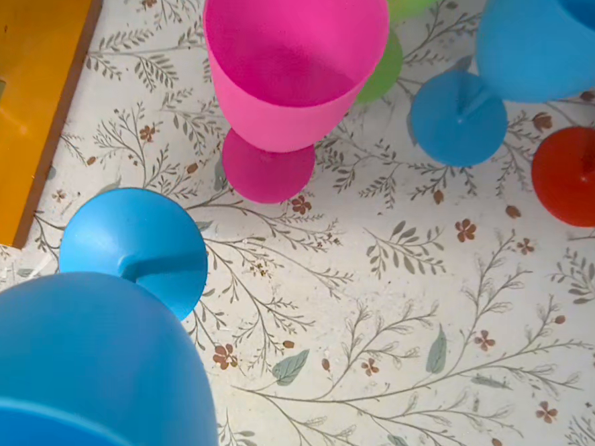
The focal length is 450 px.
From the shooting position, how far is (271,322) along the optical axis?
346 millimetres

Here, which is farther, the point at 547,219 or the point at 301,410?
the point at 547,219

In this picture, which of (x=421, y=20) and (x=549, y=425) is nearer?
(x=549, y=425)

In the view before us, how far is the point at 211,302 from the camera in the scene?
0.343 metres

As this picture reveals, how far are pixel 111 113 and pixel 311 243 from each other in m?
0.195

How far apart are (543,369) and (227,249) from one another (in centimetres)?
25.0

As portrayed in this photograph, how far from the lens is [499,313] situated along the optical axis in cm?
36.8

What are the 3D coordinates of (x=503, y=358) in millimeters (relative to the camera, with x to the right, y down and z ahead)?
(149, 96, 362)

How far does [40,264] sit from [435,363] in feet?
1.033

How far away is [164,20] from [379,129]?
0.662 feet

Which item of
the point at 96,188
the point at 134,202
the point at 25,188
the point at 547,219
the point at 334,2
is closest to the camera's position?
the point at 134,202

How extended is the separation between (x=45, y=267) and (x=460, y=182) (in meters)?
0.337

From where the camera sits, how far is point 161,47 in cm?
38.1

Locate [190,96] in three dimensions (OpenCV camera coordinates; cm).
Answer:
(-9.2, -9.9, 37.5)

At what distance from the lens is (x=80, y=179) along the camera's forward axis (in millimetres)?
350

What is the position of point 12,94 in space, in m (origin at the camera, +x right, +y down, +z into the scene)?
(-0.231, -0.098, 0.338)

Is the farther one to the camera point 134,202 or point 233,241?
point 233,241

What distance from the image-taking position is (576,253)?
38.5 cm

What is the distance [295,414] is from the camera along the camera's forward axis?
33.5 cm

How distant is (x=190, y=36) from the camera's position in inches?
15.21

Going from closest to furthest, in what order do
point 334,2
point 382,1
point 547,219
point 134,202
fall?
point 134,202, point 382,1, point 334,2, point 547,219

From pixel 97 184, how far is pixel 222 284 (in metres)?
0.129

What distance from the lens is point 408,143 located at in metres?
0.388
